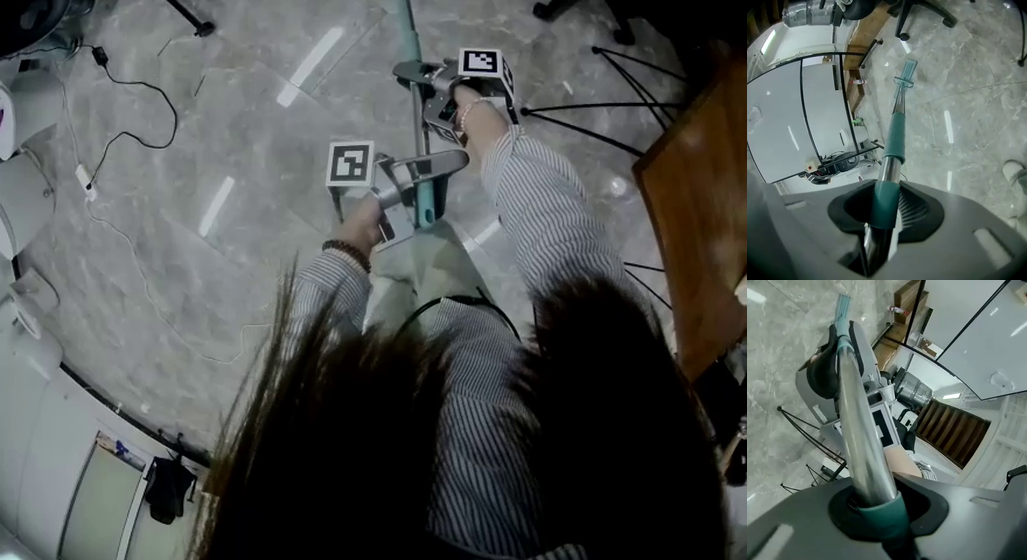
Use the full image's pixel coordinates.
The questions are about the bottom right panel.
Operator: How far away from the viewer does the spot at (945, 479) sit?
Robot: 1.68 m
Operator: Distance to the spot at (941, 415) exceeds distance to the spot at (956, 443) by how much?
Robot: 0.64 m
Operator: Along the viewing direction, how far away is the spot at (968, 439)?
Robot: 1.89 m
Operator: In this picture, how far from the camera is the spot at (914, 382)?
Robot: 2.18 m
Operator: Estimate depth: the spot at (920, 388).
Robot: 2.20 m
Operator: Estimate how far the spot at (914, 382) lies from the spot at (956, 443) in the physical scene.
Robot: 1.92 m
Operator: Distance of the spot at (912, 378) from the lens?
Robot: 2.17 m
